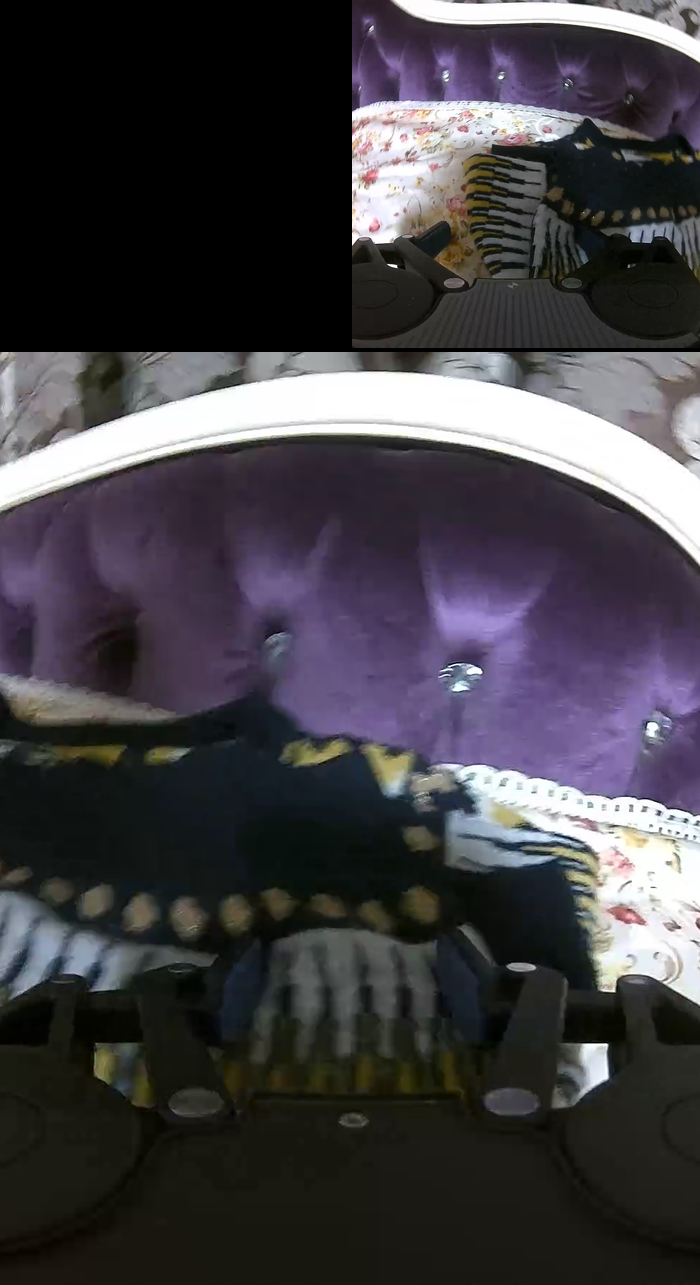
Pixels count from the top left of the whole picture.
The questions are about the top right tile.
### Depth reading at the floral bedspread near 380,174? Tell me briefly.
Somewhere near 0.16 meters.

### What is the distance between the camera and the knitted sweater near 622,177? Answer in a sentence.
The camera is 0.16 meters from the knitted sweater near 622,177.

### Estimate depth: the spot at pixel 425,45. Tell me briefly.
Around 0.24 meters.

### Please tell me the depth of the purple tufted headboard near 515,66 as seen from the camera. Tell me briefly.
Roughly 0.25 meters.

